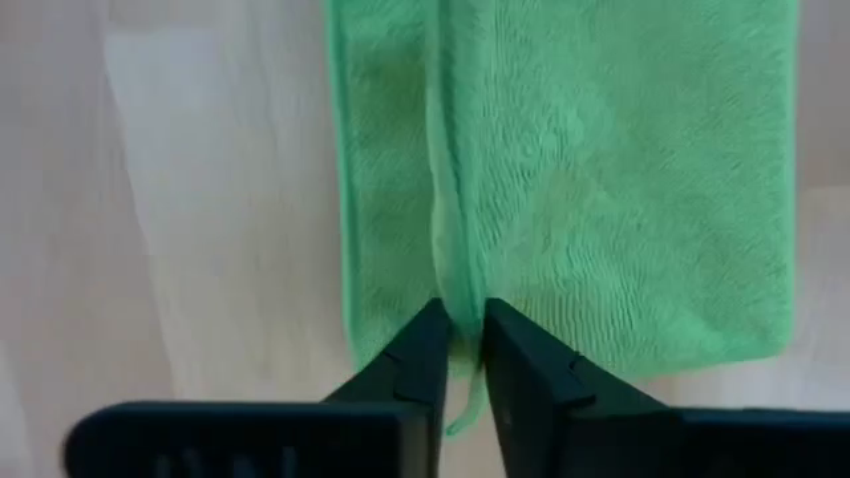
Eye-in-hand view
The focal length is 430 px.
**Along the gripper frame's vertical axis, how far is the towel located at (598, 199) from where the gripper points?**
Up by 22 mm.

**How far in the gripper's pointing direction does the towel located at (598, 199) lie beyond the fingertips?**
About 35 mm.

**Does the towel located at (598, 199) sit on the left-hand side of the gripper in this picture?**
no

